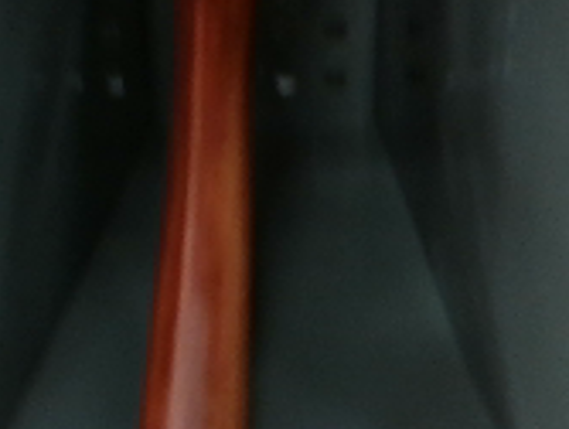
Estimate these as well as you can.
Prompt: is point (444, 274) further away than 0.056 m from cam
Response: Yes

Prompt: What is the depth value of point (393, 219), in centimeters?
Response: 13.9 cm

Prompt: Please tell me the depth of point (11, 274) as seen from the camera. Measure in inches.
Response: 3.9 in

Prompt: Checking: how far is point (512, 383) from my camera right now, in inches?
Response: 3.8 in

